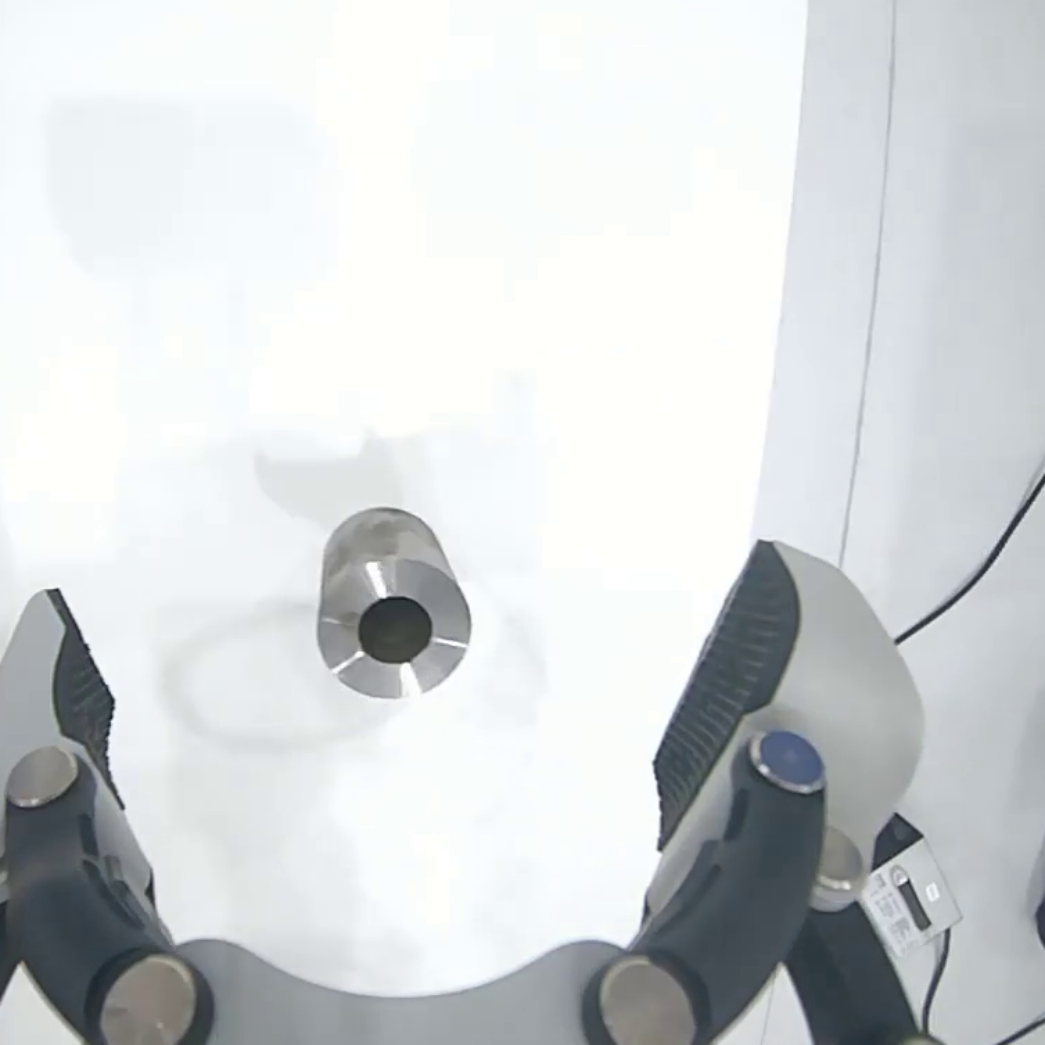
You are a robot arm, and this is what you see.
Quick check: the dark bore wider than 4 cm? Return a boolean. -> false
